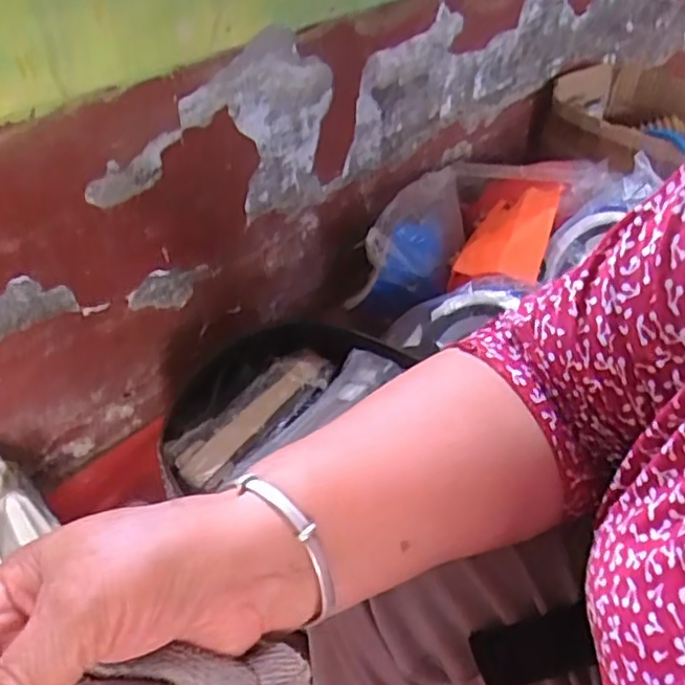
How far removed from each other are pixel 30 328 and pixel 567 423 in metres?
0.692

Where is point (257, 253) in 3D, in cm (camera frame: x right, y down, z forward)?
(-12.9, -13.4, 102.4)

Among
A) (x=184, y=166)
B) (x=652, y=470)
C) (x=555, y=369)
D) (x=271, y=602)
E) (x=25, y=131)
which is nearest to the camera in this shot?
(x=271, y=602)

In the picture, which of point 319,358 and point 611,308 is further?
point 319,358

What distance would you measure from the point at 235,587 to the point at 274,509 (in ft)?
0.100

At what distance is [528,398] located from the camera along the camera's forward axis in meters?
0.334

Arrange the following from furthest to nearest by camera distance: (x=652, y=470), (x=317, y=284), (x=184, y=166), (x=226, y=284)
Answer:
1. (x=317, y=284)
2. (x=226, y=284)
3. (x=184, y=166)
4. (x=652, y=470)

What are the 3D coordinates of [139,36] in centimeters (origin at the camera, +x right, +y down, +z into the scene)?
(-23.1, -34.9, 77.3)

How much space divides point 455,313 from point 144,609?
815 millimetres

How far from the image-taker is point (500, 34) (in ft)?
3.791

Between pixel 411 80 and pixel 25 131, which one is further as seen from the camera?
pixel 411 80

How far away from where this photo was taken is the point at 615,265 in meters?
0.297

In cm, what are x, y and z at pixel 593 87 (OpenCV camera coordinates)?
(50.4, -51.3, 136.4)

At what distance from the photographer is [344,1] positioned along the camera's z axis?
2.956ft

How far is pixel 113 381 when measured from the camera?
0.968 metres

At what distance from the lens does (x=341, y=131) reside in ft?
3.313

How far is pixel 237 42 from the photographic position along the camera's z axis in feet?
2.689

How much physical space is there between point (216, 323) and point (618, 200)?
0.622 metres

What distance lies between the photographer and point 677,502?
0.265 meters

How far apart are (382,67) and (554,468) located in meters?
0.822

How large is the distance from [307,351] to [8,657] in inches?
29.19

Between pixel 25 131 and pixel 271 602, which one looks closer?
pixel 271 602

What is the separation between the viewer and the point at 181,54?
0.812 meters
